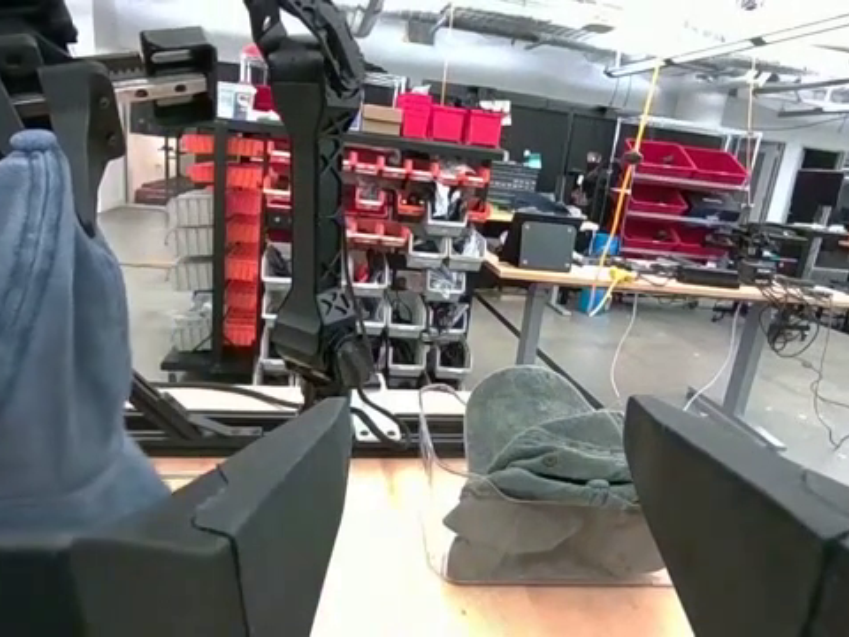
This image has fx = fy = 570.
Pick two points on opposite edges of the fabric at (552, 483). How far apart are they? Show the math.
Actual size ~ 19.5 cm
Edge pixels: (552, 372), (552, 581)
Size in pixels = 581 - 372 = 209 px
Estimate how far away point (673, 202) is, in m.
4.769
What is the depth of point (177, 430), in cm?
57.9
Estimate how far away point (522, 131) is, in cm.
467.2
